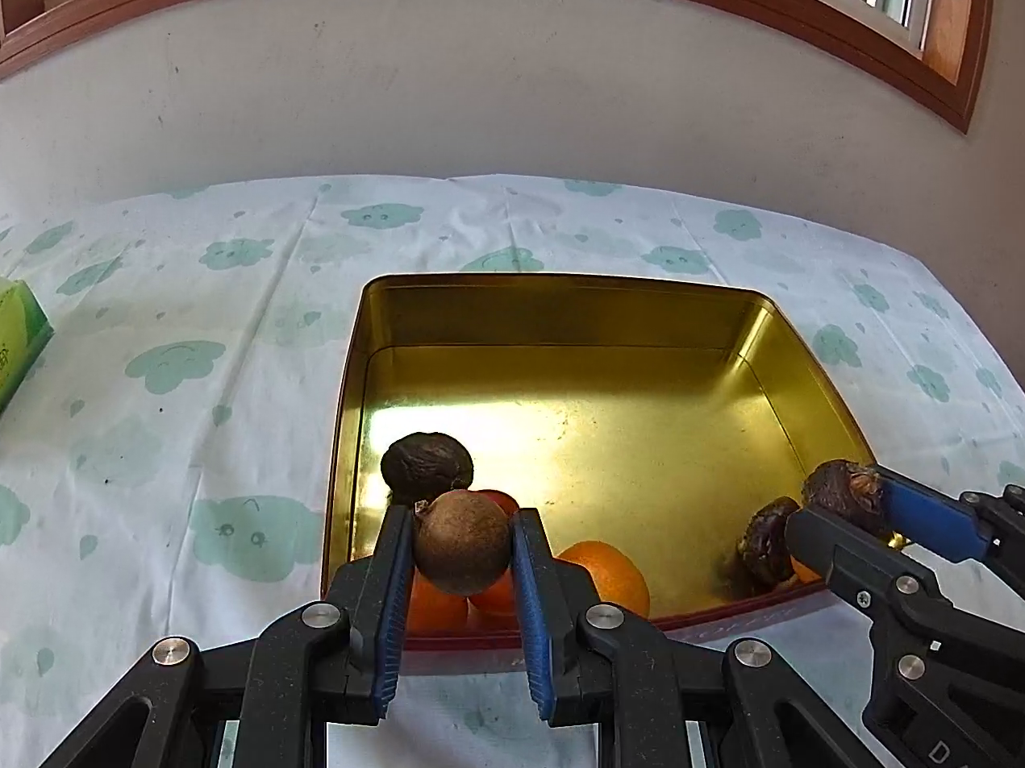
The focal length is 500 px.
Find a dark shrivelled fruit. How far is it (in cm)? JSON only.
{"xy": [423, 467], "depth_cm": 19.0}
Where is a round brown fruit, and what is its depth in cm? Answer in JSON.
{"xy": [464, 532], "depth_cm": 11.0}
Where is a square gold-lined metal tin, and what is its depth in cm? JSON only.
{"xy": [647, 412], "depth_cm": 25.5}
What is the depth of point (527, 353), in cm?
28.0
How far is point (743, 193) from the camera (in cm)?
56.3
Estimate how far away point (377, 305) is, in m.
0.248
